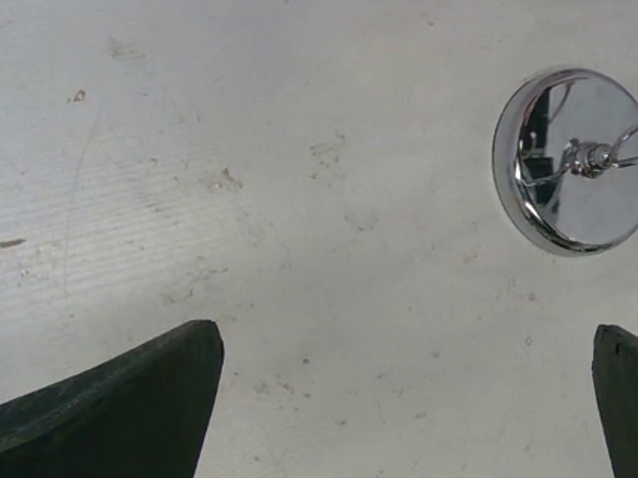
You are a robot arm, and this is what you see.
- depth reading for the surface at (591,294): 49.1 centimeters.
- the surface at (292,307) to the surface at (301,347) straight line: 2.7 centimeters.
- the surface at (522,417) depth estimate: 47.2 centimeters.
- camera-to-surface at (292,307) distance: 43.3 centimeters.
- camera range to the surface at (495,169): 47.2 centimeters.
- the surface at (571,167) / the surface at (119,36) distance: 31.9 centimeters.
